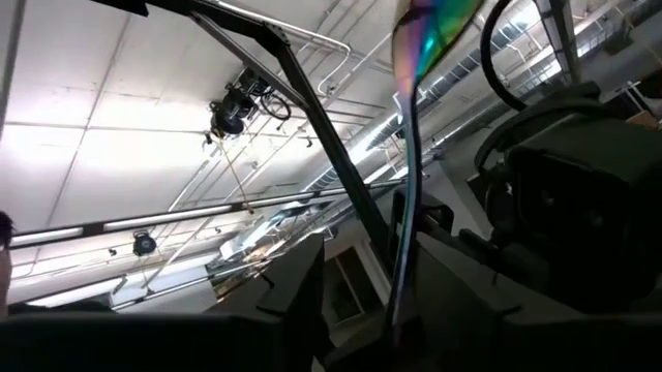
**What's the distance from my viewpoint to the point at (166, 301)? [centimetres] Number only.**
501.4

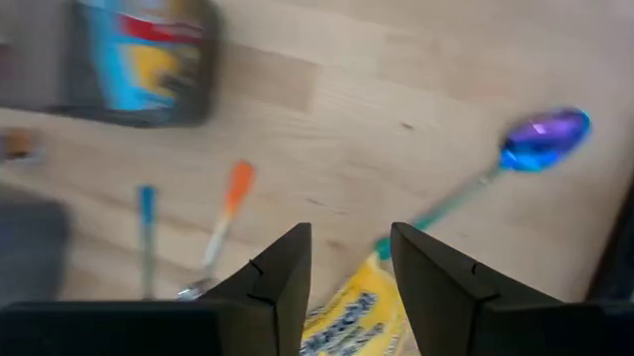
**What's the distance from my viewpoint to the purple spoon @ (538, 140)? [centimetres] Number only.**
27.2

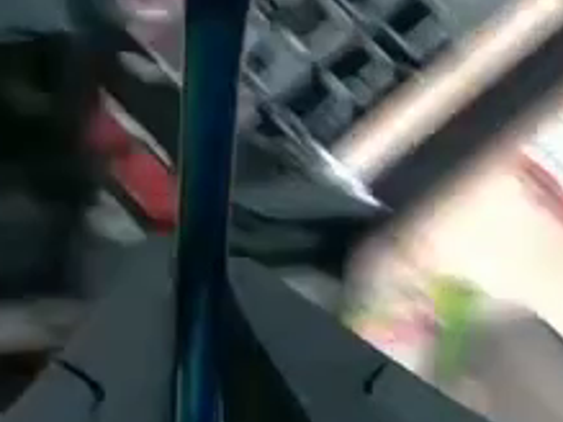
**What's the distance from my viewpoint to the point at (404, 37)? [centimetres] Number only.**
237.6

